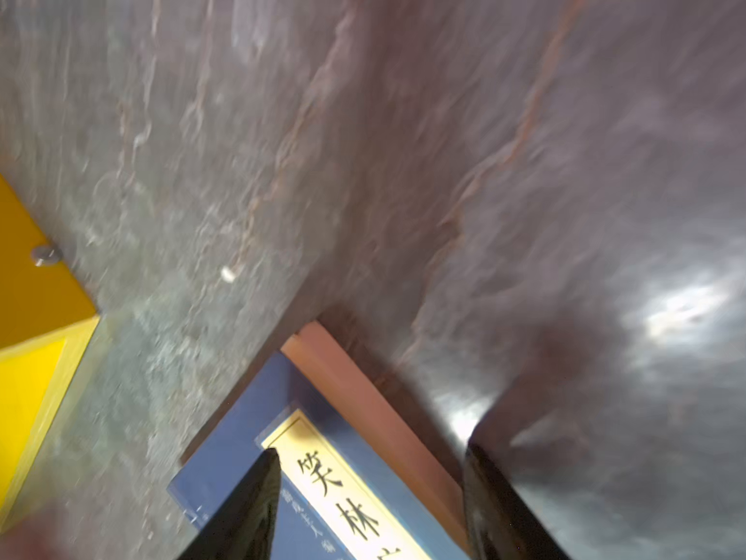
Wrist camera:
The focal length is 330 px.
my fingertips and the yellow label at (354, 513), less than 3 centimetres apart? True or false?
True
